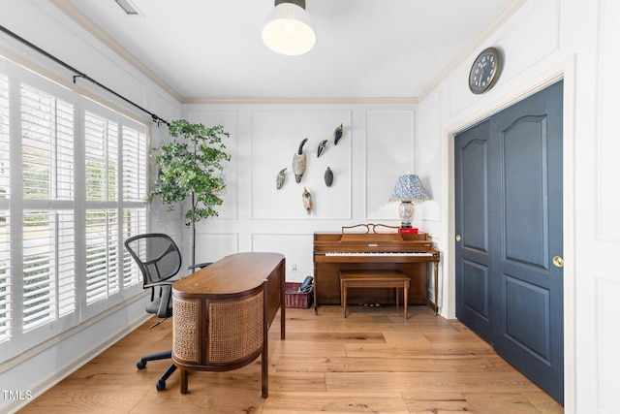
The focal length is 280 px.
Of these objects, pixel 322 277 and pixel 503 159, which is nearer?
pixel 503 159

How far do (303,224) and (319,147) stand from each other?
1.04 m

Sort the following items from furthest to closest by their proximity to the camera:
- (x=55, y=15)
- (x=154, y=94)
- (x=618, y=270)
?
1. (x=154, y=94)
2. (x=55, y=15)
3. (x=618, y=270)

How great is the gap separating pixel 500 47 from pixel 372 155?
177cm

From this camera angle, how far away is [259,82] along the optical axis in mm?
3230

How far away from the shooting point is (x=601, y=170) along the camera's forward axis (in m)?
1.39

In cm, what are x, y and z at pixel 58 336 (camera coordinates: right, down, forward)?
(-174, 90, 192)

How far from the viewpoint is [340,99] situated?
3.64 meters

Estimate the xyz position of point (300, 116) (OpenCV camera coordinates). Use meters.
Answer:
(-0.12, -1.21, 3.71)

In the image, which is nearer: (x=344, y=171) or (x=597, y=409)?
(x=597, y=409)

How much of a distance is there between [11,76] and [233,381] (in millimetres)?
2334

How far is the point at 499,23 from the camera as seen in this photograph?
2.12 meters

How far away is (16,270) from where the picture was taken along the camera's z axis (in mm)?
1642

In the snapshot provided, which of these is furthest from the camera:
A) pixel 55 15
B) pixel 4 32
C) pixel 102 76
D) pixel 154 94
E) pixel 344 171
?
pixel 344 171

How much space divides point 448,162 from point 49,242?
137 inches

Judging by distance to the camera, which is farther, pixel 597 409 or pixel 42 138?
pixel 42 138

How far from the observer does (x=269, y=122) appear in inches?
147

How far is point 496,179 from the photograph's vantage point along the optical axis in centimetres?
230

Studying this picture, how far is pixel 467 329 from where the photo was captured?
2.73m

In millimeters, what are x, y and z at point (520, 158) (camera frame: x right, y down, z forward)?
(1532, -352, 2018)

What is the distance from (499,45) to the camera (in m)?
2.16

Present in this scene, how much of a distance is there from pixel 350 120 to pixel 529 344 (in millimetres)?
2929

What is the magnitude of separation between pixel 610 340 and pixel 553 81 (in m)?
1.46
